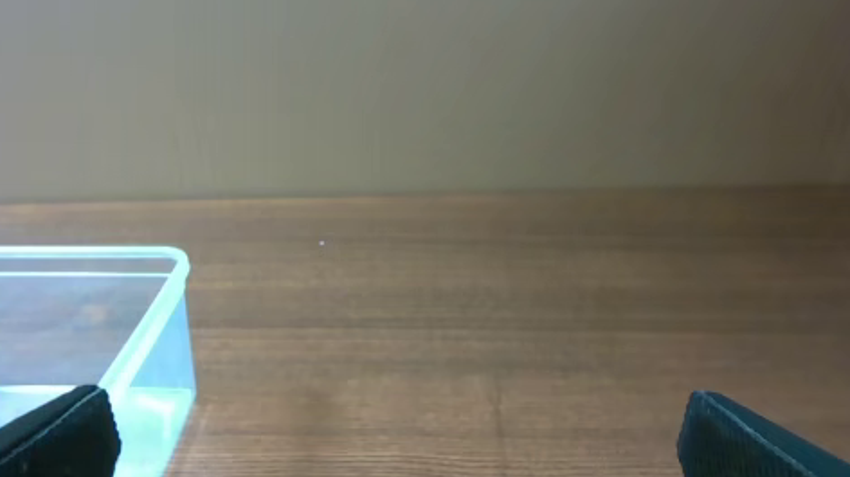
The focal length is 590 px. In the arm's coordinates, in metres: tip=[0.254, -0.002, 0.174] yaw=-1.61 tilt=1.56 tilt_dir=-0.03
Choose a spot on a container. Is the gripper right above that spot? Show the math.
Container: pixel (2, 324)
Where the gripper would land: below the image
Offset right in the image ≈ -0.245 m
Offset up in the image ≈ 0.213 m
Image right, in the arm's axes = (cos(yaw), sin(yaw)) = (cos(-1.61), sin(-1.61)) = (-0.039, -0.999)
Image up, in the arm's axes = (-sin(yaw), cos(yaw)) = (0.999, -0.039)
Move = offset right · image right + offset up · image up = -0.245 · (-0.039, -0.999) + 0.213 · (0.999, -0.039) = (0.222, 0.236) m
Goal = tip + move = (0.254, -0.002) + (0.222, 0.236) = (0.476, 0.234) m
Distance to move = √(0.222² + 0.236²) = 0.324 m
Lined up (within 0.02 m)? 0.324 ≥ 0.02, so no
